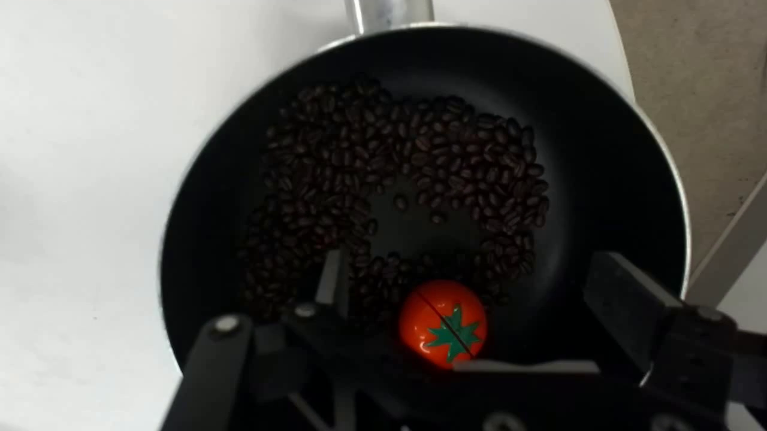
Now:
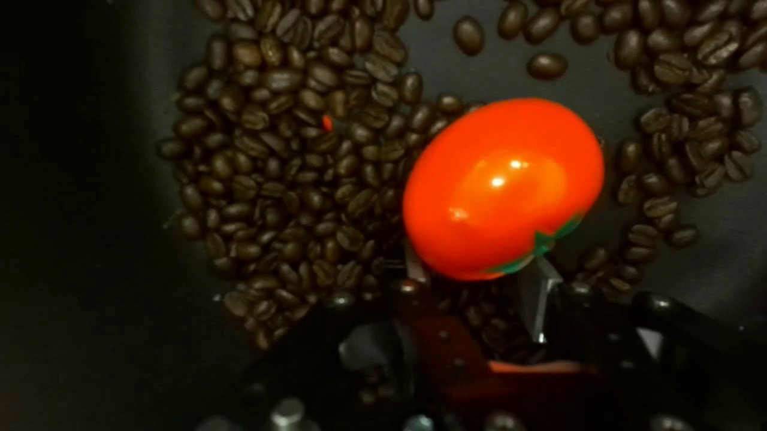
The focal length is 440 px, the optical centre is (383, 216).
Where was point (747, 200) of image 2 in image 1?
[530, 283]
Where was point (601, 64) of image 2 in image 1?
[463, 219]
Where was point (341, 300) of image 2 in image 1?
on the gripper
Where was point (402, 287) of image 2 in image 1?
on the gripper
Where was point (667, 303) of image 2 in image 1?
on the gripper
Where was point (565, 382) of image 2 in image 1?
on the gripper
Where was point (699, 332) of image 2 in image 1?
on the gripper
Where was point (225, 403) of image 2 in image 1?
on the gripper
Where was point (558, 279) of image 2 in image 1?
on the gripper
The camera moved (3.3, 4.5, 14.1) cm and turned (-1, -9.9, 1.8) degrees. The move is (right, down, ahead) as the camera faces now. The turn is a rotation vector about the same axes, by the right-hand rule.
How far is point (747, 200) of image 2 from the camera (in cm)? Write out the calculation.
Same point in image 1: (530, 283)
Lens distortion: small
Corrected for the turn = (530, 283) rotated by (1, 9.9, -1.8) degrees = (622, 274)
Parallax in x = 622 − 747 = -125 px
Pixels from centre = 622 − 383 = 239 px
Depth = (focal length × move right − pixels from centre × move ahead) ÷ parallax = (440 × 3.3 − 239 × 14.1) ÷ (-125) = (1452 − 3369.9) ÷ (-125) = -1917.9 ÷ (-125) = 15.3 cm
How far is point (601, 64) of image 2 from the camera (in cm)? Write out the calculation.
Same point in image 1: (463, 219)
Lens distortion: small
Corrected for the turn = (463, 219) rotated by (1, 9.9, -1.8) degrees = (545, 207)
Parallax in y = 207 − 64 = 143 px
Pixels from centre = 207 − 216 = -9 px
Depth = (focal length × move down − pixels from centre × move ahead) ÷ parallax = (440 × 4.5 − (-9) × 14.1) ÷ 143 = (1980 − (-126.9)) ÷ 143 = 2106.9 ÷ 143 = 14.7 cm
